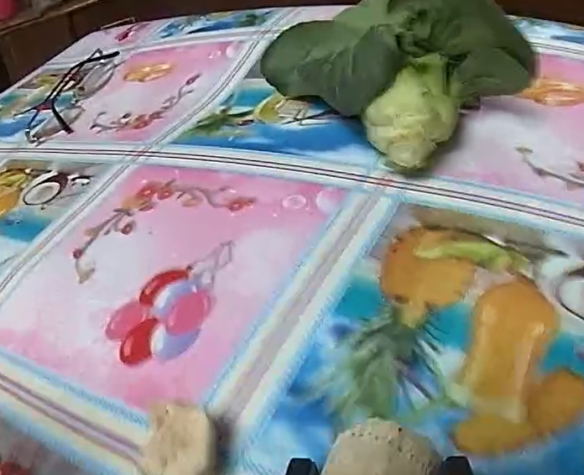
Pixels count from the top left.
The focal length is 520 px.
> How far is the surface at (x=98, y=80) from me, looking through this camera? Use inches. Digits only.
15.8
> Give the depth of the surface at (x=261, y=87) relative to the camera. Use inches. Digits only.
12.6
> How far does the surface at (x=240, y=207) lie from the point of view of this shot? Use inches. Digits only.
8.6
